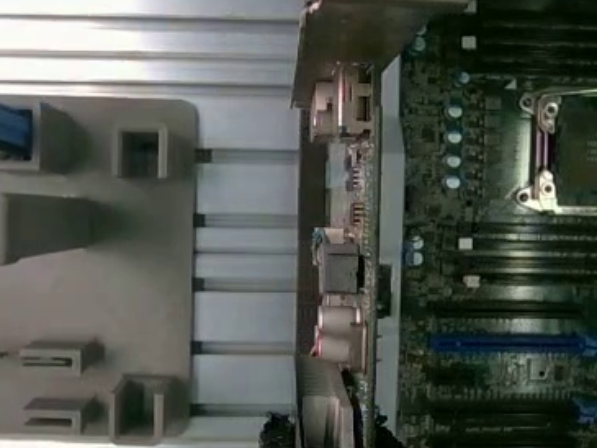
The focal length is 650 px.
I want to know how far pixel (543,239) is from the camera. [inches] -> ~15.1 inches
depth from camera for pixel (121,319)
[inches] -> ~15.5 inches
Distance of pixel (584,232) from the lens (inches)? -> ~15.1 inches
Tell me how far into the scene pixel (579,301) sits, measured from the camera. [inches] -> ~15.2 inches
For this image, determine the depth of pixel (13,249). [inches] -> ~10.2 inches
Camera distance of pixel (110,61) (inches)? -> ~15.6 inches
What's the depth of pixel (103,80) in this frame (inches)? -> ~15.6 inches
